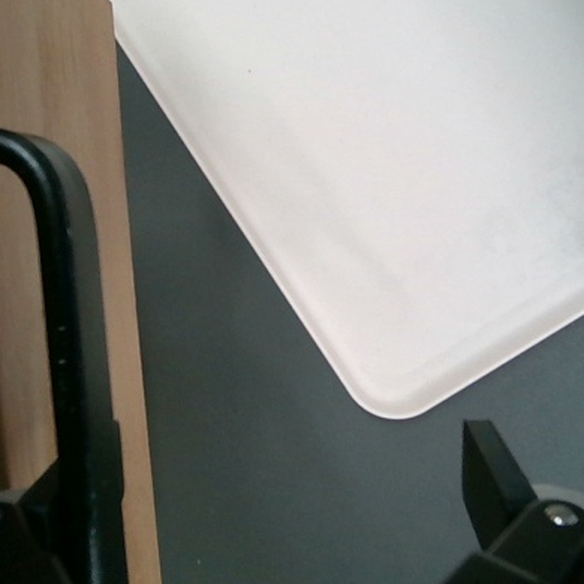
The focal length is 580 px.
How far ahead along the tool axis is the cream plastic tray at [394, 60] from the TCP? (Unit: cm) 22.9 centimetres
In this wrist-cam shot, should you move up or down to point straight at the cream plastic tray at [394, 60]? Up
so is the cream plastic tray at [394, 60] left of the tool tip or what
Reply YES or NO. NO
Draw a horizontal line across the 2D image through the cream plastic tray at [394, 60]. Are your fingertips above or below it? Below
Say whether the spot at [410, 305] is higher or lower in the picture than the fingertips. Higher
